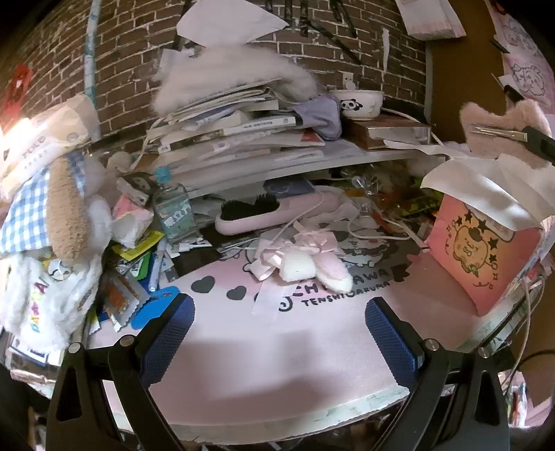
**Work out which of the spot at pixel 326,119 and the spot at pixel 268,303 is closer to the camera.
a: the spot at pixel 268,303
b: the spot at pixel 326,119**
a

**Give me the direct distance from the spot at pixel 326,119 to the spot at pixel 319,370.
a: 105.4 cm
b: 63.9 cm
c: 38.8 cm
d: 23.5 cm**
c

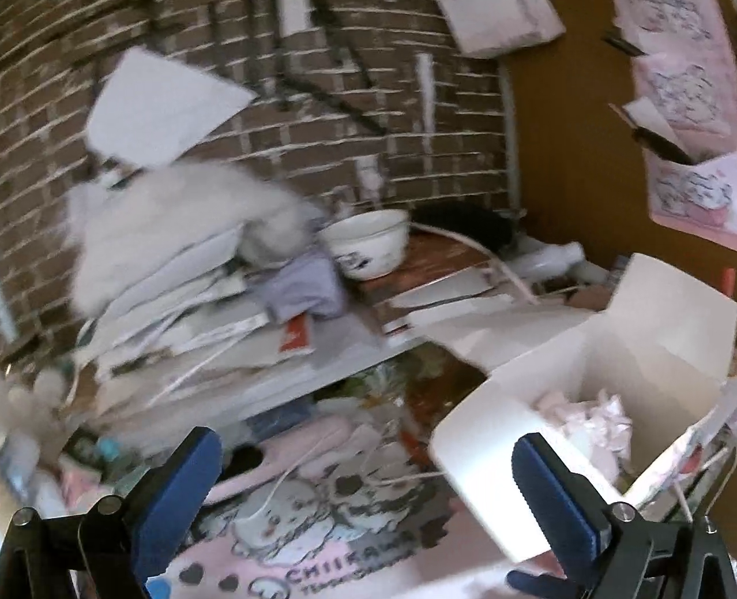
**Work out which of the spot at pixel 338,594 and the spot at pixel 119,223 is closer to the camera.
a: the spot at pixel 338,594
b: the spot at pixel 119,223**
a

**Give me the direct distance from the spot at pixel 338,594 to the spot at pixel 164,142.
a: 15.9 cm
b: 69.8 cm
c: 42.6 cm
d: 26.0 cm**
b

